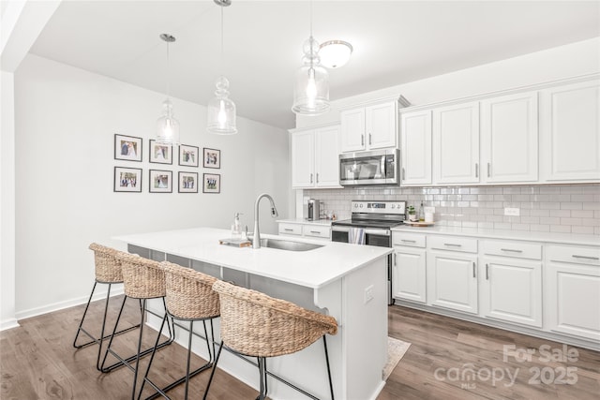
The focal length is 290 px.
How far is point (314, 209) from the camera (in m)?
4.484
